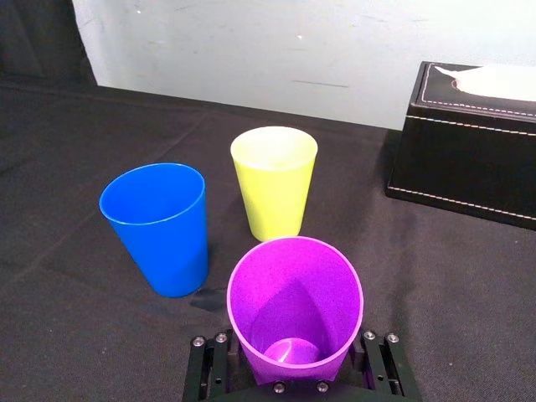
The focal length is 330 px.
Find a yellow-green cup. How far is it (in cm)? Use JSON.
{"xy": [272, 157], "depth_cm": 27.8}
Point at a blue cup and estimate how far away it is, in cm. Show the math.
Position in the image: (153, 207)
Edge pixels: (134, 168), (206, 275)
Size in the image = sqrt((206 - 134)**2 + (275 - 168)**2) = 129 px
Physical size ~ 9.2 cm
Depth = focal length * physical size / size in the image = 330 * 9.2 / 129 = 23.5 cm
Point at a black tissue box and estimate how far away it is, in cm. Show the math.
Position in the image: (466, 161)
Edge pixels: (460, 211), (486, 97)
Size in the image = sqrt((486 - 460)**2 + (211 - 97)**2) = 117 px
Physical size ~ 10.0 cm
Depth = focal length * physical size / size in the image = 330 * 10.0 / 117 = 28.2 cm
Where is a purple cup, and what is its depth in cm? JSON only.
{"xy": [295, 293], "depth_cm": 18.1}
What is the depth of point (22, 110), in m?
0.513
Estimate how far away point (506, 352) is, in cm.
20.4
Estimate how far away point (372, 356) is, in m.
0.146
